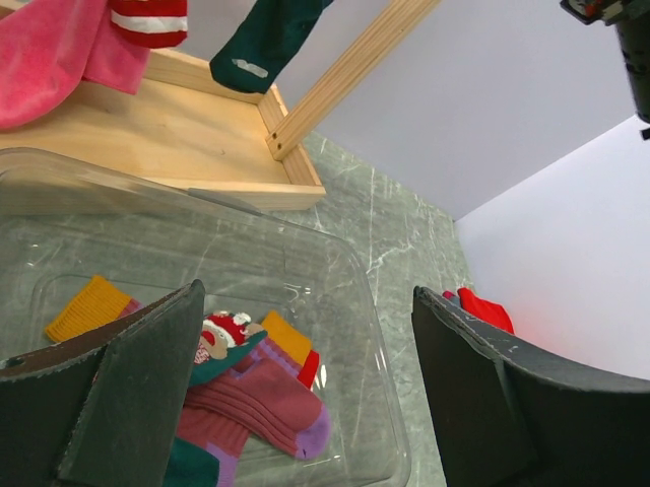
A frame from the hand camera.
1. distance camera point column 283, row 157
Roughly 0.683 metres from the viewpoint.
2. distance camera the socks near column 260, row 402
Roughly 0.413 metres from the viewpoint.
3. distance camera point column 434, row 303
Roughly 0.122 metres from the viewpoint.
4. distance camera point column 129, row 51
Roughly 0.430 metres from the viewpoint.
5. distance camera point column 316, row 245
Roughly 0.532 metres from the viewpoint.
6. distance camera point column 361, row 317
Roughly 0.527 metres from the viewpoint.
